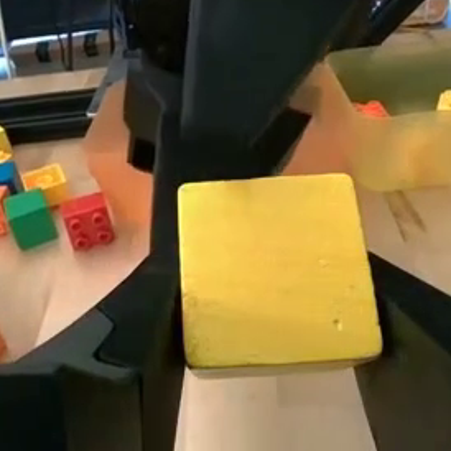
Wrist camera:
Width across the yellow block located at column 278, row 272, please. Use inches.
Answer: 1.1 in
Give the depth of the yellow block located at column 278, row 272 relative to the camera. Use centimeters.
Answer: 8.2 cm
